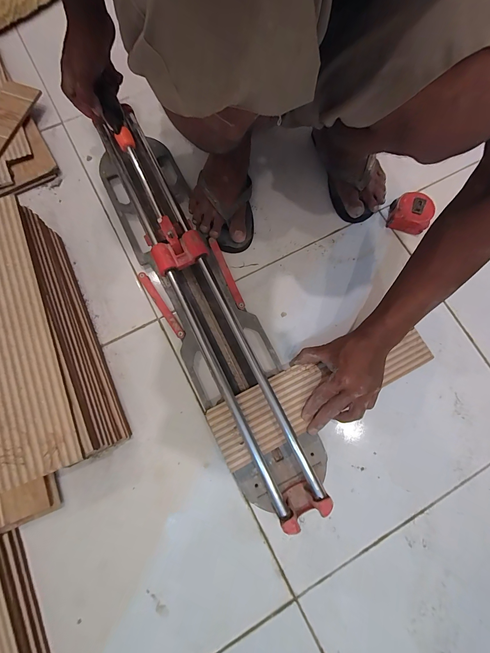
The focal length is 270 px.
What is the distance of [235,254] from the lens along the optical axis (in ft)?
1.706

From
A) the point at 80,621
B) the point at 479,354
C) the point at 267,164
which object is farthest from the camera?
the point at 267,164

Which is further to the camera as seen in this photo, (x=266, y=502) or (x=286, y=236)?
(x=286, y=236)

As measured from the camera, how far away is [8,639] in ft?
1.195

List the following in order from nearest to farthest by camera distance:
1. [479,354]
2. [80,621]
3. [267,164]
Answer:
[80,621], [479,354], [267,164]

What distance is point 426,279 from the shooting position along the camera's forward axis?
1.135 ft

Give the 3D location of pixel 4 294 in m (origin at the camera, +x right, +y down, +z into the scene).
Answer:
(-0.333, -0.044, 0.370)

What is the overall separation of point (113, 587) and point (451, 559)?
0.526 metres

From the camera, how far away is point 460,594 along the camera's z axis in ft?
1.364

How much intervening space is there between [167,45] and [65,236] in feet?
1.545

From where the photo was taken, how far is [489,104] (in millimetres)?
195

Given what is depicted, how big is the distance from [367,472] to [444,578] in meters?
0.190

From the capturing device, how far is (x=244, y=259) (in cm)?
52.3

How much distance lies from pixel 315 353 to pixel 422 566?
37.8 cm

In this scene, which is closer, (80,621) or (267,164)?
(80,621)

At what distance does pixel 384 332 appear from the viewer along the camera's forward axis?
38.0 cm

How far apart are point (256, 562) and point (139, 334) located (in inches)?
16.52

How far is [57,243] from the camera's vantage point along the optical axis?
1.575 ft

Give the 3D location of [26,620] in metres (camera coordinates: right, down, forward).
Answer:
(-0.308, 0.415, 0.377)

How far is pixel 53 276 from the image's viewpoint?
422mm

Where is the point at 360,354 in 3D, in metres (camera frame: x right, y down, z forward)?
(0.166, 0.040, 0.385)

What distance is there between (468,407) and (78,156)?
2.972ft

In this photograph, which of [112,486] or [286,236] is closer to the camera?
[112,486]
